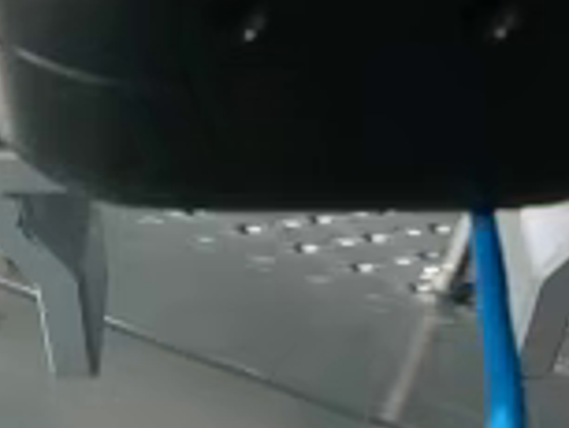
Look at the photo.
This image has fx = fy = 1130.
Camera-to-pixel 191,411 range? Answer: 301 mm
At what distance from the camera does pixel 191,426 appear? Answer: 297 mm
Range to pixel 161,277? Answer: 349 mm
